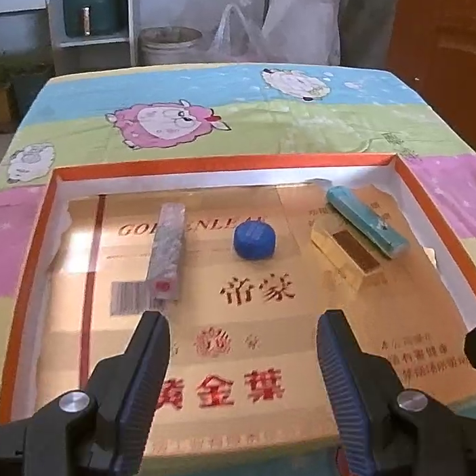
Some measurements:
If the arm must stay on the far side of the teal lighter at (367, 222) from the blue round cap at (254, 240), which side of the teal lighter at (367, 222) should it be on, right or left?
Right

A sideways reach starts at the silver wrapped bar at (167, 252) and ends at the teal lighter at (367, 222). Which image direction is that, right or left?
Right

